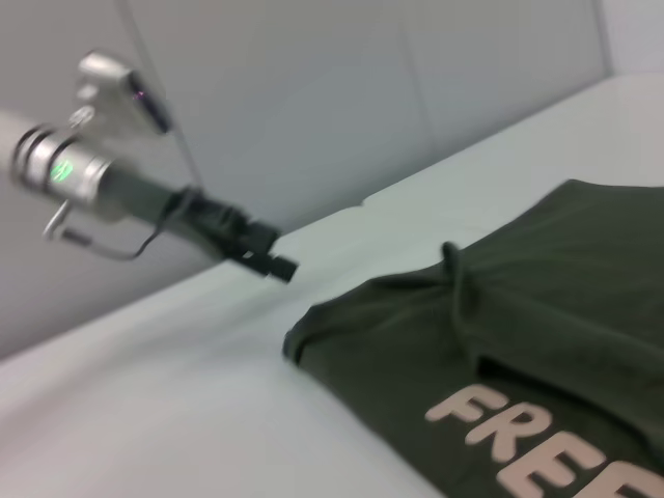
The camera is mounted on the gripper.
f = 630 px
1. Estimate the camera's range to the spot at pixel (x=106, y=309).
approximately 0.848 m
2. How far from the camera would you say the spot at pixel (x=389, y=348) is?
approximately 0.505 m
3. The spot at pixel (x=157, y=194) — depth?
approximately 0.561 m
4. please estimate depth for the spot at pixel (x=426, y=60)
approximately 1.001 m
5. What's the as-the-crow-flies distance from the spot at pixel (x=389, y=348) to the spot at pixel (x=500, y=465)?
approximately 0.166 m
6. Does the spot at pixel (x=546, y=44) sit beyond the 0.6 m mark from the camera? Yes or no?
yes
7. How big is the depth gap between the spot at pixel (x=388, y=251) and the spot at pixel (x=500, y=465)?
approximately 0.373 m
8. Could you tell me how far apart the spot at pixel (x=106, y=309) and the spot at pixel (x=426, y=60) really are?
approximately 0.609 m
